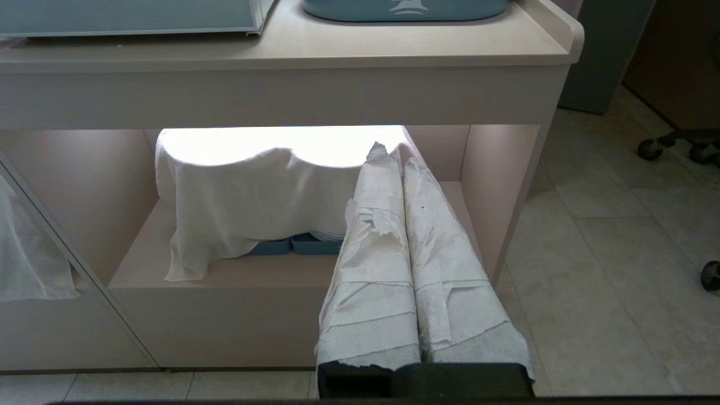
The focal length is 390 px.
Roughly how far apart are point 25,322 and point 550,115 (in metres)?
1.21

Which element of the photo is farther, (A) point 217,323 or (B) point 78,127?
(A) point 217,323

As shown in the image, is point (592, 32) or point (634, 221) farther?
point (592, 32)

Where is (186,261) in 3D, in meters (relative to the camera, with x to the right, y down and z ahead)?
(-0.378, 0.127, 0.866)

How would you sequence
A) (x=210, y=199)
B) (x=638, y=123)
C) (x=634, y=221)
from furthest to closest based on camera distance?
1. (x=638, y=123)
2. (x=634, y=221)
3. (x=210, y=199)

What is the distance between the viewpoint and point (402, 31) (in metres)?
0.57

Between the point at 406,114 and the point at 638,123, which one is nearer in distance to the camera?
the point at 406,114

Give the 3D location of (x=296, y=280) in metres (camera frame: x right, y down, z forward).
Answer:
(-0.137, 0.169, 0.864)

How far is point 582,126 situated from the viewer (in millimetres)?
1930

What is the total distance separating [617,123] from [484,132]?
151.1 centimetres

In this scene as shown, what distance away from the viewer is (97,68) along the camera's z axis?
516 millimetres

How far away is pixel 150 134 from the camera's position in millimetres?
1008

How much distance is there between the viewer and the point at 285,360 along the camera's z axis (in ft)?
3.52

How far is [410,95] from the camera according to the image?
0.55 meters

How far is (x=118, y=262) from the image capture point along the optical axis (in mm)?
902

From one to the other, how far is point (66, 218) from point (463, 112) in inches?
29.40

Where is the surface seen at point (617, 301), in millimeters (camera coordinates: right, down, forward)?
(833, 321, 1258)

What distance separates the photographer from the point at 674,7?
6.105 feet

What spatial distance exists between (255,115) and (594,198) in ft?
4.94

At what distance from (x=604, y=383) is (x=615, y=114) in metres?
1.47

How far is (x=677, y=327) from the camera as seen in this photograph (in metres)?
1.20

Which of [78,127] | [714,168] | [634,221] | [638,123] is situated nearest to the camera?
[78,127]

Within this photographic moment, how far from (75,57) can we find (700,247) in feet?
6.17
